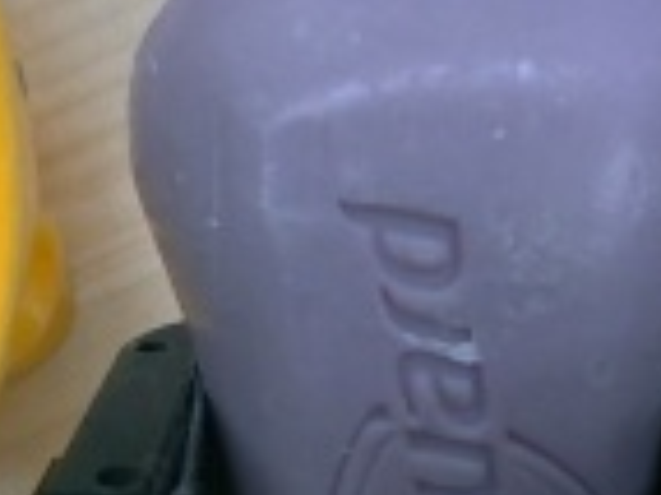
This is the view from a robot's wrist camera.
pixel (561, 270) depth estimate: 0.074 meters
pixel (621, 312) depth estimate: 0.076 meters
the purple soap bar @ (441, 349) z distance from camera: 0.075 meters
